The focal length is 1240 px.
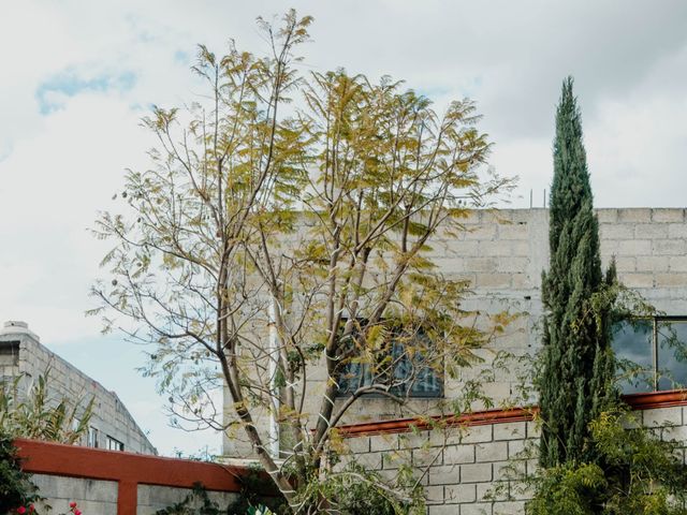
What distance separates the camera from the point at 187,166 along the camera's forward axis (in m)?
13.7

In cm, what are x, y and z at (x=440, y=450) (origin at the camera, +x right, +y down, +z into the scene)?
(102, 203, 1306)

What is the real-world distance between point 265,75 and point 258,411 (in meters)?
4.99

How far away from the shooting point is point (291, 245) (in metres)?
16.4

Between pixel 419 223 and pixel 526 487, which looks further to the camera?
pixel 419 223

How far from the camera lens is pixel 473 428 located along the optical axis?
13039mm

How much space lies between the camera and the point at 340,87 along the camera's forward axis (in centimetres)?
1329

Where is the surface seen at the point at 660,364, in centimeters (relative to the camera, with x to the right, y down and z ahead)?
(409, 138, 1602)

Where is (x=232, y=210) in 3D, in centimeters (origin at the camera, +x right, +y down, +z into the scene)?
(-121, -51, 1351)

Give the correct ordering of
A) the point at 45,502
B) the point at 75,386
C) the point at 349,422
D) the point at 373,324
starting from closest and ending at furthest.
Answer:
the point at 45,502 < the point at 373,324 < the point at 349,422 < the point at 75,386

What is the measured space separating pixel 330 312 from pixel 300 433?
1.35 m

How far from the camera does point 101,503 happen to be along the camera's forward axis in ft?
38.3

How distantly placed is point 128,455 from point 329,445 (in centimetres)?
228

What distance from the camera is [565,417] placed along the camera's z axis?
12.3m

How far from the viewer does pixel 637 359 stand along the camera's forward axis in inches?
636

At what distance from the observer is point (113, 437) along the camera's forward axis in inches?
945

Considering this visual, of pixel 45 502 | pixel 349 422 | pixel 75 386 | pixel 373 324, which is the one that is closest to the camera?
pixel 45 502

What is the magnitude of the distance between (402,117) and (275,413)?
11.4ft

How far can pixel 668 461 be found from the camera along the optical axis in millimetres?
11570

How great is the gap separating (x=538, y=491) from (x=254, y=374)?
16.7 feet

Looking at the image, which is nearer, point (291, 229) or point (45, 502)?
point (45, 502)

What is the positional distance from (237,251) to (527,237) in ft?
15.5

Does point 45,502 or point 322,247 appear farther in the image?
point 322,247
